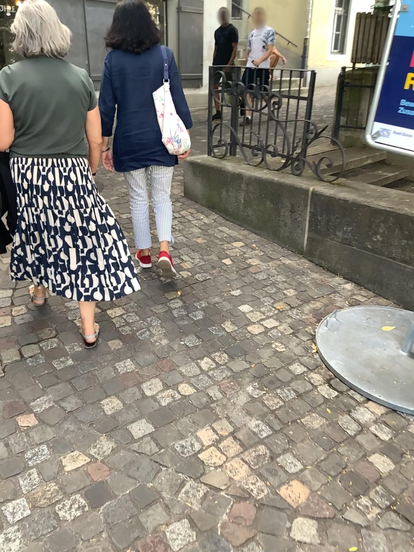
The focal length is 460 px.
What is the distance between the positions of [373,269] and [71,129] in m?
2.12

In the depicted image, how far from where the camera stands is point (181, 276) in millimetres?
3223

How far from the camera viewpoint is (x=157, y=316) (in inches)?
108

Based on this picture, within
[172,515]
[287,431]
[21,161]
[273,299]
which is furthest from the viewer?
[273,299]

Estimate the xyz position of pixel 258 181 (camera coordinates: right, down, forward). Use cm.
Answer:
(44, -74, 382)

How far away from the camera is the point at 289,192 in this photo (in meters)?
3.57

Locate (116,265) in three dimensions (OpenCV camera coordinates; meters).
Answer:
(-0.46, -0.02, 2.35)

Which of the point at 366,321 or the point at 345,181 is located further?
the point at 345,181

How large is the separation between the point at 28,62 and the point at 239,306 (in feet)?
5.74

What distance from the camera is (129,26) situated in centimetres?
261

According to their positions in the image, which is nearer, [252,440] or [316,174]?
[252,440]

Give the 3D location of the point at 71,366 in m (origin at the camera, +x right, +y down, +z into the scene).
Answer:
(-0.67, 0.48, 2.29)

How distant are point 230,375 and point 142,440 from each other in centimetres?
59

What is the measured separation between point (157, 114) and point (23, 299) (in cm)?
139

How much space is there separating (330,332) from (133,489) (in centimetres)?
142

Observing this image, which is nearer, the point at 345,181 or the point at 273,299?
the point at 273,299

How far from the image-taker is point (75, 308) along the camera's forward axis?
8.37 ft

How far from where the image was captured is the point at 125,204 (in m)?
4.53

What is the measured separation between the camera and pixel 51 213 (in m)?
2.27

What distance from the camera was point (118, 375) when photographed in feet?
7.40

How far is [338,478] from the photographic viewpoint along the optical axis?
1772mm

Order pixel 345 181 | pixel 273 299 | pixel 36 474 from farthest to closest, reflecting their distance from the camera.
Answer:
pixel 345 181, pixel 273 299, pixel 36 474

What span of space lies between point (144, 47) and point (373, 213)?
176cm
